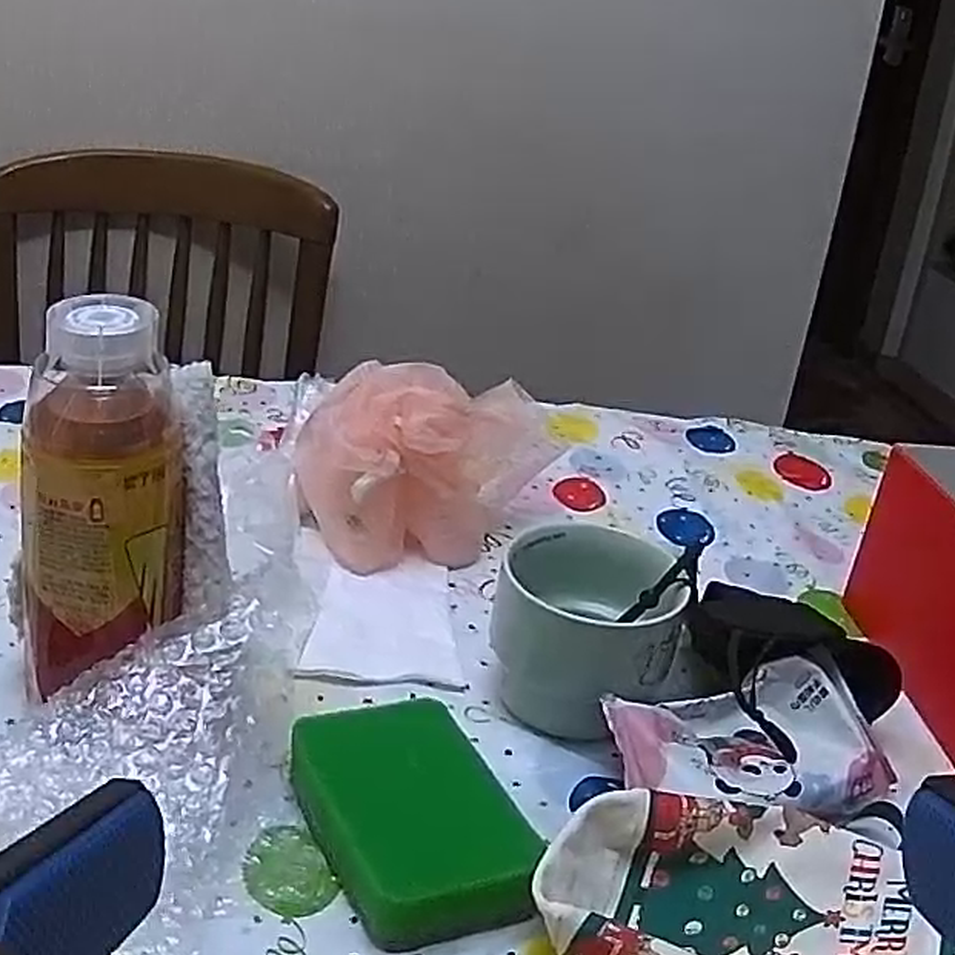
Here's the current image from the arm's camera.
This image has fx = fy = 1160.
Working up from the photo's lower edge, would the pale green mug be met later than the green sponge?
Answer:
yes
If y coordinates were measured upward from the bottom edge of the photo, which of the green sponge or the pale green mug would have the larger y?
Answer:
the pale green mug
